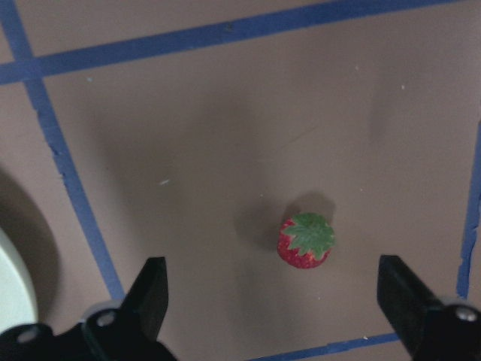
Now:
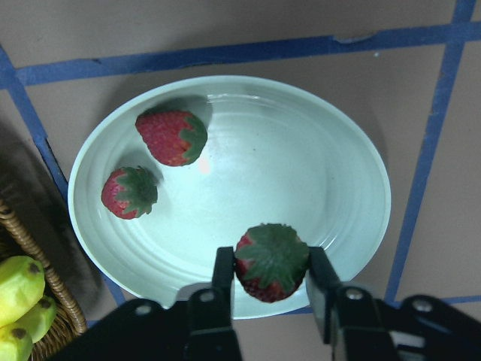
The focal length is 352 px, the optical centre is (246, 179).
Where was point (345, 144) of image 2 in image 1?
out of view
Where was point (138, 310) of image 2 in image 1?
on the gripper
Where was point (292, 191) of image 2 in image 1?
out of view
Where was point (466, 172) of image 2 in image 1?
[133, 215]
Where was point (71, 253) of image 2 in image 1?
out of view
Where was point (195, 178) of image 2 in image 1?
out of view
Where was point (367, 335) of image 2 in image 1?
on the gripper
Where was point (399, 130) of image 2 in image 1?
[24, 176]
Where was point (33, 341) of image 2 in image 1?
out of view
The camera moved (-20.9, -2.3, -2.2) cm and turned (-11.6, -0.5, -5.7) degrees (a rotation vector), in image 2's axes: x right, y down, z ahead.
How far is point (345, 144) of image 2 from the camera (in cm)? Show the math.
Match in image 1: out of view, so can't triangulate
Depth ≈ 19.7 cm
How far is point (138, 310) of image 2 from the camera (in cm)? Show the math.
Match in image 1: it moves with the camera, so can't triangulate
Depth ≈ 10.2 cm
